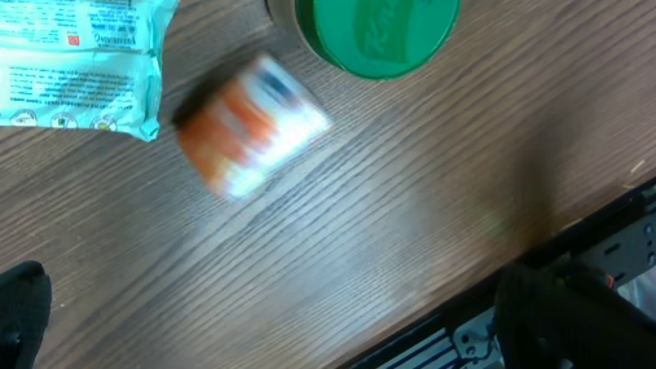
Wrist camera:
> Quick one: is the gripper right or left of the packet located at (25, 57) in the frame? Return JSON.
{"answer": "right"}
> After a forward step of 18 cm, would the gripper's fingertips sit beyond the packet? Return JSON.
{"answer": true}
